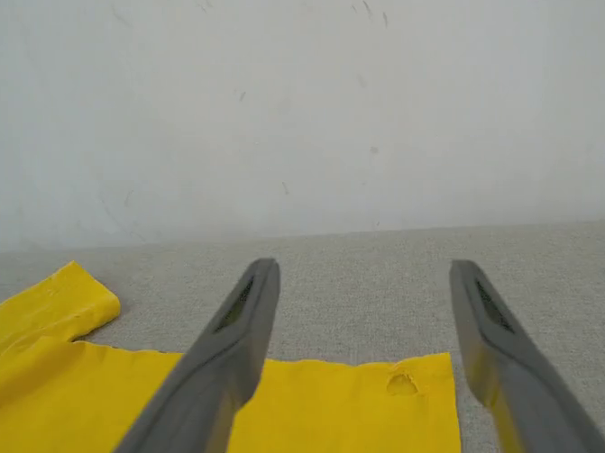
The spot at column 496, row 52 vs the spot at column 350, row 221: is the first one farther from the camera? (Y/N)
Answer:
N
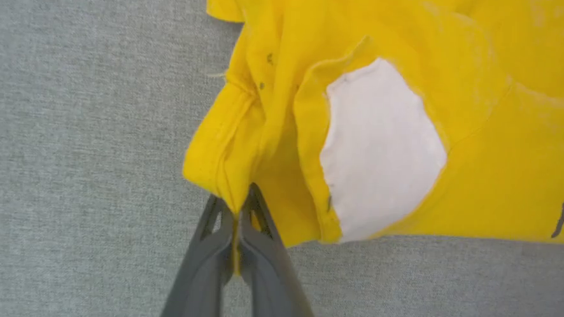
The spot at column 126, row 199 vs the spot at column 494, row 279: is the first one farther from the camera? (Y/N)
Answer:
N
